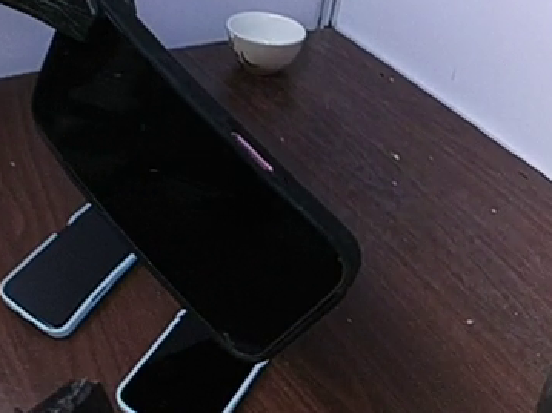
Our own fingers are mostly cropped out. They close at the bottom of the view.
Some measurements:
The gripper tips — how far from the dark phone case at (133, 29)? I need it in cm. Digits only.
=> 14.0
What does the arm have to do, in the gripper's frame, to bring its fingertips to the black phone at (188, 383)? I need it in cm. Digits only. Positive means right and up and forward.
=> [-9.4, -21.2, 17.4]
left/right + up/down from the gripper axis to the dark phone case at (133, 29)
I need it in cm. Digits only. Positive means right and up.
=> [-6.7, 5.0]
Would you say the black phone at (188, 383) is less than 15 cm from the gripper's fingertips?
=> no
